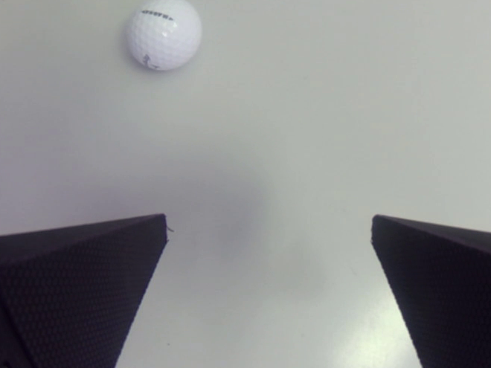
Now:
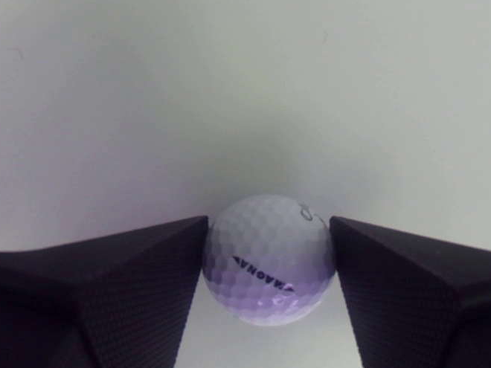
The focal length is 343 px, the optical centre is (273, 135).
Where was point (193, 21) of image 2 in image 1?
out of view
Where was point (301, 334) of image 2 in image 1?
[191, 96]
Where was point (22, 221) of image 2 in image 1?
[9, 87]
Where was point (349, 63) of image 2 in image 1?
out of view
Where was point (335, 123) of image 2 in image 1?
out of view
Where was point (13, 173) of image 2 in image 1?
[2, 63]
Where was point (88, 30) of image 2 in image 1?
out of view
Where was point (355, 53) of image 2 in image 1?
out of view
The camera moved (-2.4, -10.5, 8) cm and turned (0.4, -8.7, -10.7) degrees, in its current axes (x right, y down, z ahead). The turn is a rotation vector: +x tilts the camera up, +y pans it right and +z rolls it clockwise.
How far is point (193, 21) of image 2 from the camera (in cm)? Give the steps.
In image 1: out of view, so can't triangulate
Depth by eye ≈ 16.0 cm
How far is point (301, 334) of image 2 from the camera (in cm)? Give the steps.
In image 1: (191, 96)
Lens distortion: too large to triangulate
Depth by eye ≈ 11.7 cm
